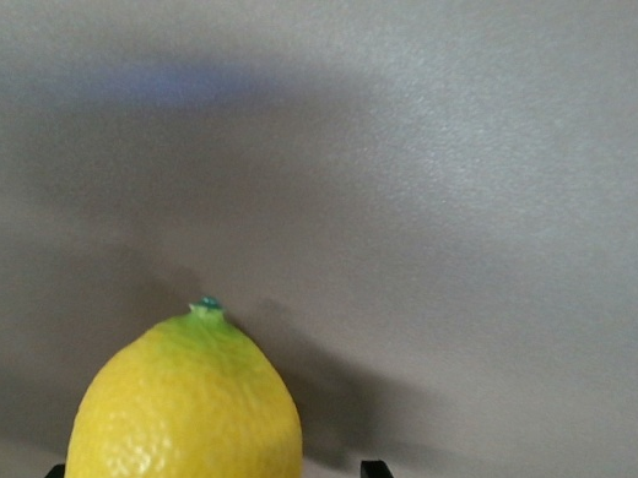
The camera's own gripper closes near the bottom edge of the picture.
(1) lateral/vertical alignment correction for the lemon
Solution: In the wrist camera view, aligning the jaws with the lemon takes a move of 0.6 cm to the left and 3.1 cm up.
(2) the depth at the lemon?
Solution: The z-distance from the camera to the lemon is 10.9 cm.
